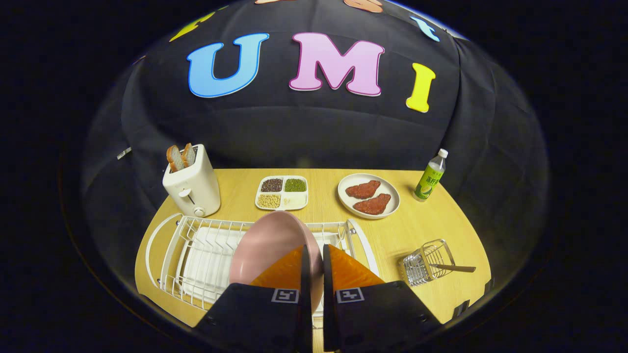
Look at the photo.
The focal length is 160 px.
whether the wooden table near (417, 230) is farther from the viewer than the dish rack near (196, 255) yes
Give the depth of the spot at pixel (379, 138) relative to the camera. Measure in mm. 627 mm
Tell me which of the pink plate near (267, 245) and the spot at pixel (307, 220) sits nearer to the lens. the pink plate near (267, 245)
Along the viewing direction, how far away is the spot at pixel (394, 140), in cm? 64.8 cm
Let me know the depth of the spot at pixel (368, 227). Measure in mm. 395 mm
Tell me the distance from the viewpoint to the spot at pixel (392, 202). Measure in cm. 45.4 cm
